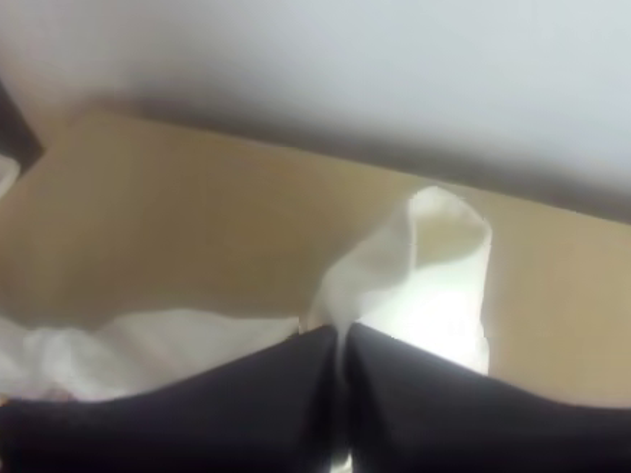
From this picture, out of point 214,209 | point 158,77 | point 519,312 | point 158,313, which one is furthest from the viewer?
point 158,77

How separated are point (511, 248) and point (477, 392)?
14.60 inches

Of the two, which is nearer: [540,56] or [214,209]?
[540,56]

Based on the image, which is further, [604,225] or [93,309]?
[93,309]

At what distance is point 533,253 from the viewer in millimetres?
388

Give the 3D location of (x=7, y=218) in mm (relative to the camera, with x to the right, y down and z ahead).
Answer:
(-449, -20, 624)

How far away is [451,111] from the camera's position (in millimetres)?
550

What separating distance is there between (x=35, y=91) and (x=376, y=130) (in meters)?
1.113

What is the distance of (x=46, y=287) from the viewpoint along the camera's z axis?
1.662ft

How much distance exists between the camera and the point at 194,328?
0.395m

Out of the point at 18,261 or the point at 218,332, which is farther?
the point at 18,261

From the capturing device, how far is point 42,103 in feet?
4.176

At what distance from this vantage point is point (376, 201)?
1.545 ft

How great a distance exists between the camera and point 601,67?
15.79 inches

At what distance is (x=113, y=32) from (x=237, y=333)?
67.3cm

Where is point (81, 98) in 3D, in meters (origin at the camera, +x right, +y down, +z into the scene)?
(-0.579, -0.328, 1.088)

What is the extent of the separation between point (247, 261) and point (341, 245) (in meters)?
0.089

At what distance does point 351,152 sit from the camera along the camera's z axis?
2.304 feet

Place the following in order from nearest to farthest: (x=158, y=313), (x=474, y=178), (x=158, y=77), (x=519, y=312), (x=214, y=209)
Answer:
(x=519, y=312)
(x=158, y=313)
(x=214, y=209)
(x=474, y=178)
(x=158, y=77)

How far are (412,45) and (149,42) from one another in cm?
47.7

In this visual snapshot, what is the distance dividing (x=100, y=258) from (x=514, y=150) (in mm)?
488

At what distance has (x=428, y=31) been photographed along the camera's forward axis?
19.05 inches

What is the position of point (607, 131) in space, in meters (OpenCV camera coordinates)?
(0.307, -0.108, 0.450)
